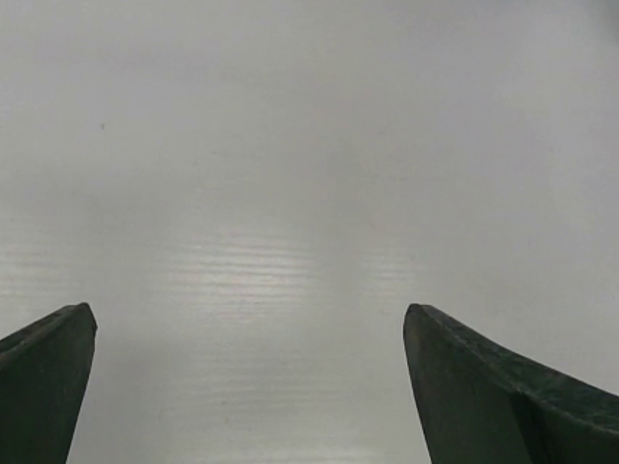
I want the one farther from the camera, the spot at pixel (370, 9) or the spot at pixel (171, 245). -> The spot at pixel (370, 9)
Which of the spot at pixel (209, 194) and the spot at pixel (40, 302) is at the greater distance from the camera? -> The spot at pixel (209, 194)
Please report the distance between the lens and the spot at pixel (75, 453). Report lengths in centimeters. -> 22.8 centimetres
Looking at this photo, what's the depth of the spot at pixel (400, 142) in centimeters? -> 32.5 centimetres
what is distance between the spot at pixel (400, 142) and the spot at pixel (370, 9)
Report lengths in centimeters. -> 7.8 centimetres
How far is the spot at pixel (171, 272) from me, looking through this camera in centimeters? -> 25.8 centimetres
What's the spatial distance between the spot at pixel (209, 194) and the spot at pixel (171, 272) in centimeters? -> 4.1 centimetres
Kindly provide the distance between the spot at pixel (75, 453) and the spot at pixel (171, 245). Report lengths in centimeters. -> 9.8 centimetres
